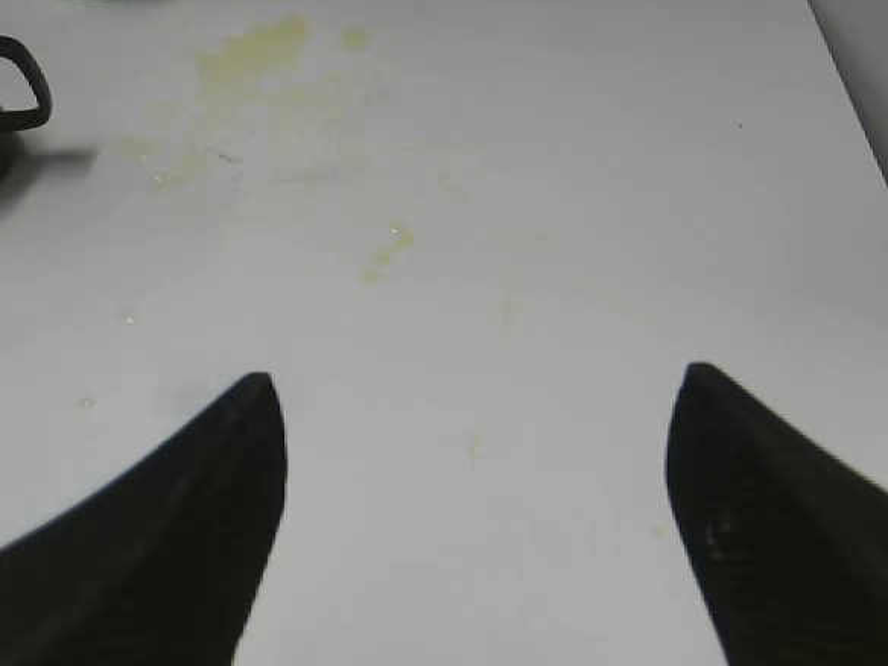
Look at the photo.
**How far forward of the tool tip is the mug handle, along the tool axis?**
About 30.1 cm, forward only.

**I need to center on the mug handle. Shift left or right?**
Looks like left.

